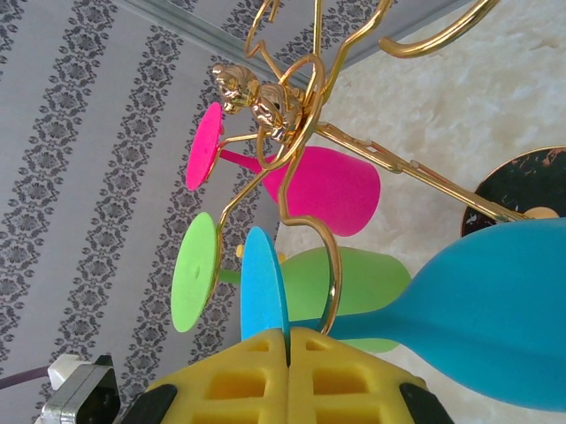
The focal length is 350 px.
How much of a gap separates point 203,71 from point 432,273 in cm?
75.9

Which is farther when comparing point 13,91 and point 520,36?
point 13,91

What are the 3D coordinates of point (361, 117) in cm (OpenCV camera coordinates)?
(14.2, -17.9, 63.4)

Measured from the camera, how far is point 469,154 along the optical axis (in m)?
0.42

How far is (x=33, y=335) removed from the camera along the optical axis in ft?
2.10

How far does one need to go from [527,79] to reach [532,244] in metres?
0.34

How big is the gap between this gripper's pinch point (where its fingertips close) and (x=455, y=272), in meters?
0.09

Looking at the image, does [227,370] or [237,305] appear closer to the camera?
[227,370]

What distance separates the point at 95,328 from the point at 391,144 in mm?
658

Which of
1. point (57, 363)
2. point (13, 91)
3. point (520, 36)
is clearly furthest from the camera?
point (13, 91)

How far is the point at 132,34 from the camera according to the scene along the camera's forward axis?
70.4cm

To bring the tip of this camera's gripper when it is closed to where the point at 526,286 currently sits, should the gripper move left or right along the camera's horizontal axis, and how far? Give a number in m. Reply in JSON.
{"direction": "right", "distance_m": 0.088}

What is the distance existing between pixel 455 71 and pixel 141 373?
80.3cm

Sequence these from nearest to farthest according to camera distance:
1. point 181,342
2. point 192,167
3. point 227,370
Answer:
point 227,370 → point 192,167 → point 181,342

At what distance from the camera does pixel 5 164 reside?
613 millimetres

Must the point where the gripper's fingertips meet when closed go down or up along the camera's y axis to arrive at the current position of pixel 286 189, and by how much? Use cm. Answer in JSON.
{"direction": "up", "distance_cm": 4.8}

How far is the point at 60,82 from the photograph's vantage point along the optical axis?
25.53 inches

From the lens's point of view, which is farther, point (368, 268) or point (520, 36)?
point (520, 36)

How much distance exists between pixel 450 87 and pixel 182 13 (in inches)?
22.14

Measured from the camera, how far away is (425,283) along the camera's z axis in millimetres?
147

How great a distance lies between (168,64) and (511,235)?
0.76 m

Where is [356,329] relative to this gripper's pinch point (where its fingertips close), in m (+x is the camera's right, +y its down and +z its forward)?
(0.026, 0.006, 0.034)

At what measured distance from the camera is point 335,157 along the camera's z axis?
330mm

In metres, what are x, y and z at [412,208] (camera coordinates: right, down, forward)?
(0.178, -0.009, 0.478)

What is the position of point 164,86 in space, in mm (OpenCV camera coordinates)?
(-254, -277, 739)

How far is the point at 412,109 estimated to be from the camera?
1.724ft

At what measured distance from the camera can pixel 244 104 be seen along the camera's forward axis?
185 millimetres
